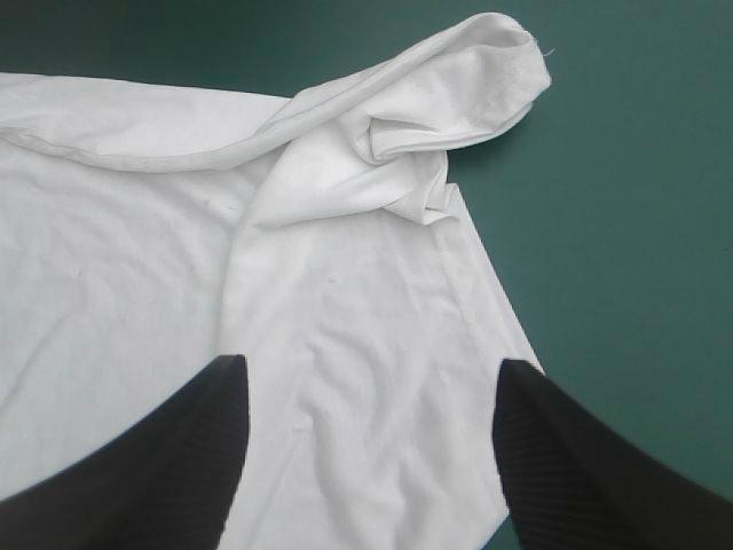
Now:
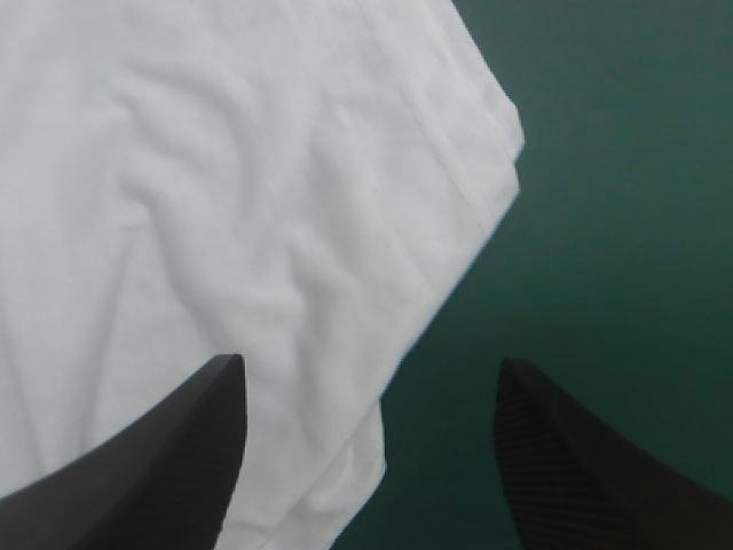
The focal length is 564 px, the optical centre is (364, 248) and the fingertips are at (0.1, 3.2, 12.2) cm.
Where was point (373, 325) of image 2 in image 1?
[453, 530]
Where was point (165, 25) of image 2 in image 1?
[345, 309]
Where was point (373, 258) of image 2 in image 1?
[458, 479]
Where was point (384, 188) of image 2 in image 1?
[468, 429]
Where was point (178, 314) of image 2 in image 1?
[317, 498]
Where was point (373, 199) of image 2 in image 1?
[461, 436]
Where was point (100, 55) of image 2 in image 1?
[304, 320]
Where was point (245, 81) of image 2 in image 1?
[387, 348]
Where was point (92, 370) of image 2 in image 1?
[252, 530]
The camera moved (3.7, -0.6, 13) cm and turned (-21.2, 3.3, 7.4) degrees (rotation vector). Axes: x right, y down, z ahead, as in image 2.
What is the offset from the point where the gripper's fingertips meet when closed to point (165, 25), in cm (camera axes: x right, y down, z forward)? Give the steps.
In image 1: (345, 309)
Lens distortion: small
With the camera's turn undone = (345, 309) rotated by (21.2, -3.3, -7.4) degrees = (305, 101)
Shift in x = 305 - 165 = 140 px
Pixels from centre = 305 - 364 = -59 px
Depth = (focal length × move right - pixels from centre × move ahead) / shift = (564 × 3.7 - (-59) × 13) / 140 = (2086.8 - (-767)) / 140 = 2853.8 / 140 = 20.4 cm
Right of the camera = (x - centre x) × depth / focal length = (165 - 364) × 20.4 / 564 = -7.2 cm
Down from the camera = (y - centre y) × depth / focal length = (25 - 248) × 20.4 / 564 = -8.1 cm
Offset = (right, down, depth) - fingertips = (-7.2, -8.1, 20.4) - (0.1, 3.2, 12.2) = (-7.3, -11.3, 8.2) cm
Is that point where the fingertips would close? no
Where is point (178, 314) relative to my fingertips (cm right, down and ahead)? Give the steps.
In image 1: (317, 498)
Lens distortion: small
With the camera's turn undone = (317, 498) rotated by (21.2, -3.3, -7.4) degrees = (306, 281)
Shift in x = 306 - 178 = 128 px
Pixels from centre = 306 - 364 = -58 px
Depth = (focal length × move right - pixels from centre × move ahead) / shift = (564 × 3.7 - (-58) × 13) / 128 = (2086.8 - (-754)) / 128 = 2840.8 / 128 = 22.2 cm
Right of the camera = (x - centre x) × depth / focal length = (178 - 364) × 22.2 / 564 = -7.3 cm
Down from the camera = (y - centre y) × depth / focal length = (314 - 248) × 22.2 / 564 = 2.6 cm
Offset = (right, down, depth) - fingertips = (-7.3, 2.6, 22.2) - (0.1, 3.2, 12.2) = (-7.4, -0.6, 10.0) cm
Is that point where the fingertips would close? no
